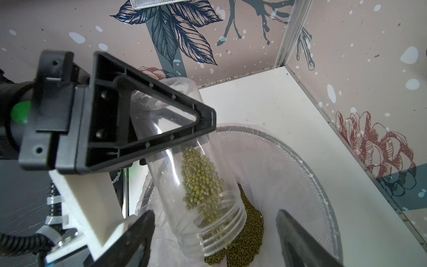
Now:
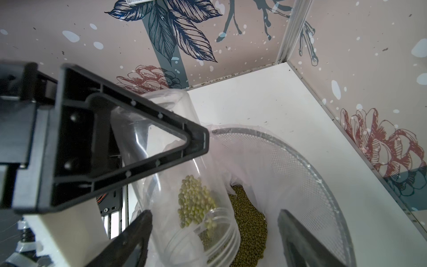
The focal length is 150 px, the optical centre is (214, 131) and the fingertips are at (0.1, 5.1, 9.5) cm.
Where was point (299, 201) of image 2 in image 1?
[293, 196]
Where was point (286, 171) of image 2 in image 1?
[281, 168]
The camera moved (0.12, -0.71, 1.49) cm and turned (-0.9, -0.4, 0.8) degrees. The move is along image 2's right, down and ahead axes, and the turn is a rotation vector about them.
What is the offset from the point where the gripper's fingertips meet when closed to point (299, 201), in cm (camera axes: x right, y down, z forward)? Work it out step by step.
Same point in image 1: (293, 196)
Lens distortion: small
With the camera's turn undone = (293, 196) rotated by (0.9, 0.4, -0.8) degrees = (295, 192)
Shift in y = 192 - 201 = -9 px, too small to triangulate
Depth: about 21.8 cm
Right of the camera: about 12.5 cm
Down from the camera: about 9.5 cm
From the fingertips = (right, down, depth) - fingertips = (12.5, 9.5, 21.8) - (0.1, 5.1, 9.5) = (12.4, 4.4, 12.3) cm
Between the fingers? no
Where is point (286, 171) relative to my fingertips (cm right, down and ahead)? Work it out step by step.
Same point in image 1: (281, 168)
Lens distortion: small
With the camera's turn undone = (281, 168) rotated by (0.9, 0.4, -0.8) degrees = (283, 165)
Shift in y = 165 - 171 = -6 px, too small to triangulate
Depth: about 22.5 cm
Right of the camera: about 10.9 cm
Down from the camera: about 5.6 cm
From the fingertips = (right, down, depth) - fingertips = (10.9, 5.6, 22.5) - (0.1, 5.1, 9.5) = (10.8, 0.5, 13.0) cm
Between the fingers? no
